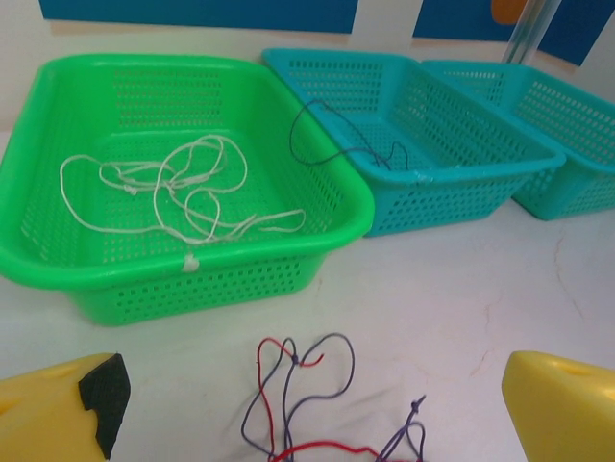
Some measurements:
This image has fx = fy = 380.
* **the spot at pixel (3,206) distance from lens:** 9.1 inches.
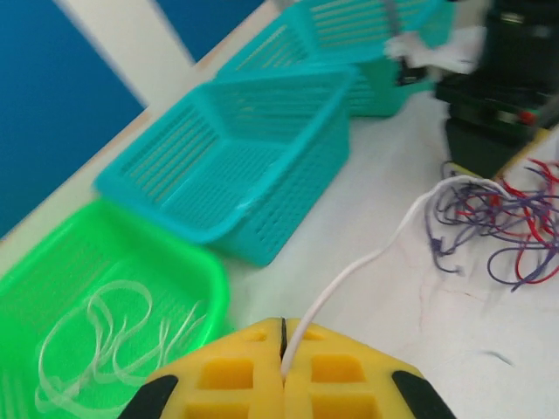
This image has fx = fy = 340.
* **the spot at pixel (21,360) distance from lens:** 17.3 inches.
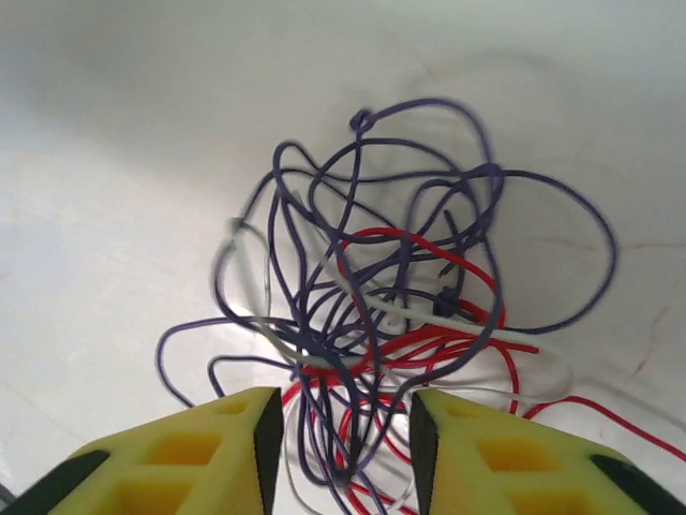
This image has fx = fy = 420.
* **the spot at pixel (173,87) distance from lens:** 6.4 inches.
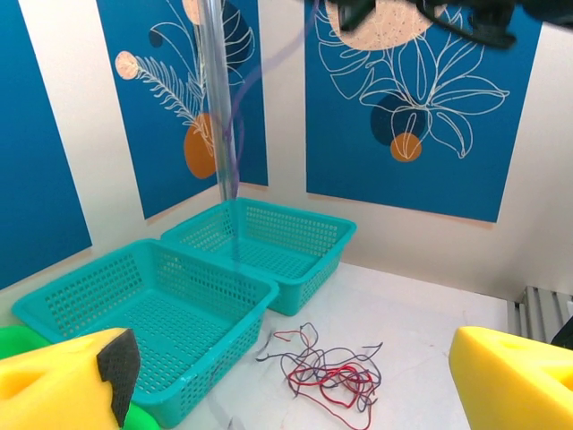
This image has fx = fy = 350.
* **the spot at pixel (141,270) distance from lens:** 28.0 inches.
